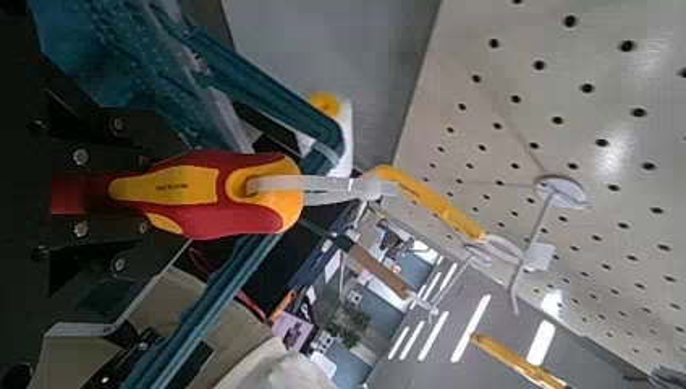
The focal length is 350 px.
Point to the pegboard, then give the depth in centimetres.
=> (567, 132), 22.4 cm
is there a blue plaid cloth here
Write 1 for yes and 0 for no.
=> 0
